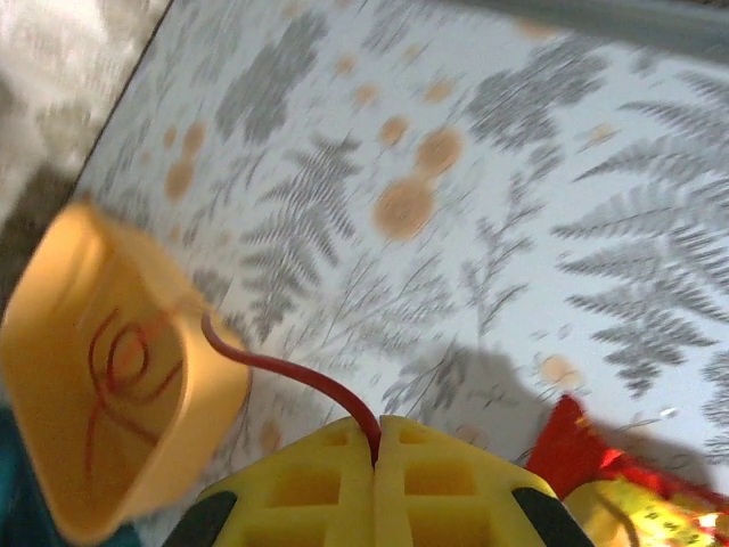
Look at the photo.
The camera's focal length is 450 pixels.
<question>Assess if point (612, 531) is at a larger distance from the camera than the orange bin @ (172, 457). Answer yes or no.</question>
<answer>No.</answer>
